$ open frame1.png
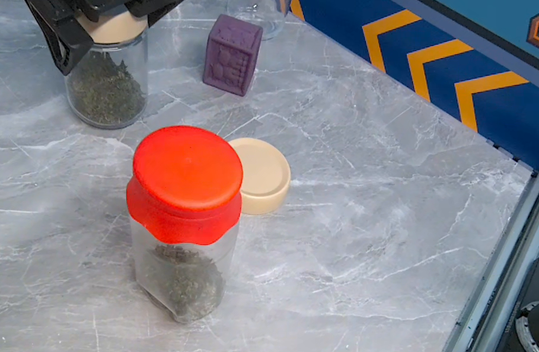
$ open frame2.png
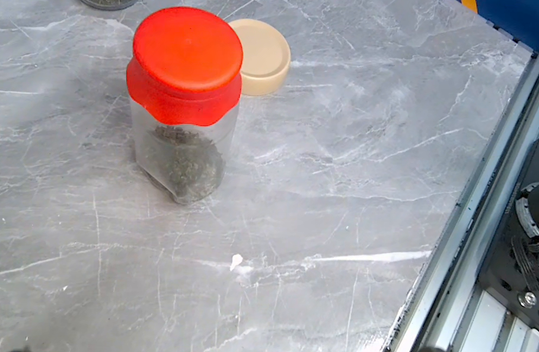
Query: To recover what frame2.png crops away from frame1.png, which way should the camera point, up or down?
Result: up
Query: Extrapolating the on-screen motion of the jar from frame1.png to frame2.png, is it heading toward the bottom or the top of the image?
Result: the top
